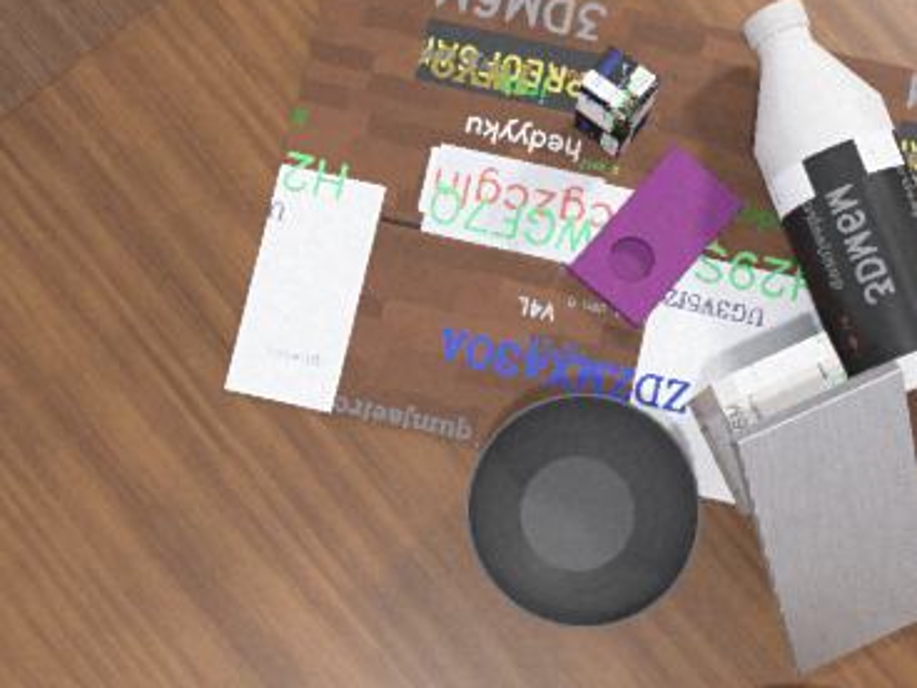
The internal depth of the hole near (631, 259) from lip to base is 0.007 meters.
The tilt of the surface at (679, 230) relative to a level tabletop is 0 deg.
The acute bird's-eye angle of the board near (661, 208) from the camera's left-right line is 49 deg.
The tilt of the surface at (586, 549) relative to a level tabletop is 0 deg.
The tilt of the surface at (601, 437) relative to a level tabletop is 44 deg.
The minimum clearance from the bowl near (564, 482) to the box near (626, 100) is 0.130 meters.
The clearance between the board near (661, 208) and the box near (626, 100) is 0.018 meters.
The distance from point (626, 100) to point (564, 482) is 0.186 meters.
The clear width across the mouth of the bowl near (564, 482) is 0.106 meters.
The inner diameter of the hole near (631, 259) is 0.023 meters.
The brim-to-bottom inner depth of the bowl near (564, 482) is 0.039 meters.
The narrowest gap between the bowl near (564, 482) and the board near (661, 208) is 0.052 meters.
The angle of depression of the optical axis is 80 deg.
